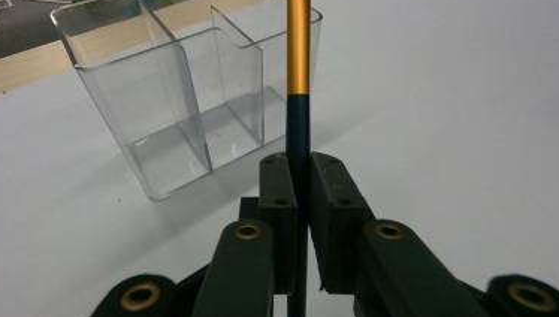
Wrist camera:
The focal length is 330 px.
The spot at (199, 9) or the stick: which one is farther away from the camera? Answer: The spot at (199, 9)
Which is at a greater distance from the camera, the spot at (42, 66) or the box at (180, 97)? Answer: The spot at (42, 66)
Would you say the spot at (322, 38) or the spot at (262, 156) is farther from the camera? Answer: The spot at (322, 38)
